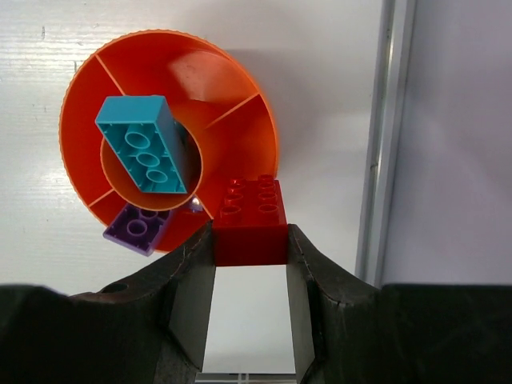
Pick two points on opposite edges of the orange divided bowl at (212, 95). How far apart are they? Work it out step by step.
Real size ≈ 15.8 cm
Edges: (77, 192), (244, 70)
Size in pixels = sqrt((244 - 77)^2 + (192 - 70)^2) = 207 px
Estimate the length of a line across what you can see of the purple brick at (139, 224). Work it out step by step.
Real size ≈ 3.4 cm
Edges: (118, 215), (162, 235)
Size in pixels = sqrt((162 - 118)^2 + (235 - 215)^2) = 48 px
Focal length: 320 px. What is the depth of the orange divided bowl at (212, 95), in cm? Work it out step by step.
Depth = focal length * real size / size in pixels = 320 * 15.8 / 207 = 24.4 cm
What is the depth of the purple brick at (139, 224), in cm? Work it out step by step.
Depth = focal length * real size / size in pixels = 320 * 3.4 / 48 = 22.7 cm
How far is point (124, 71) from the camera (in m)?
0.205
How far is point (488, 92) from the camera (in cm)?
19.2
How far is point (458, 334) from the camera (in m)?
0.031
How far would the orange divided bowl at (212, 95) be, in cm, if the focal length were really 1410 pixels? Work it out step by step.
Depth = focal length * real size / size in pixels = 1410 * 15.8 / 207 = 107.6 cm
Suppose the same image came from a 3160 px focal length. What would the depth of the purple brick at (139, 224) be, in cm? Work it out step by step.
Depth = focal length * real size / size in pixels = 3160 * 3.4 / 48 = 223.8 cm
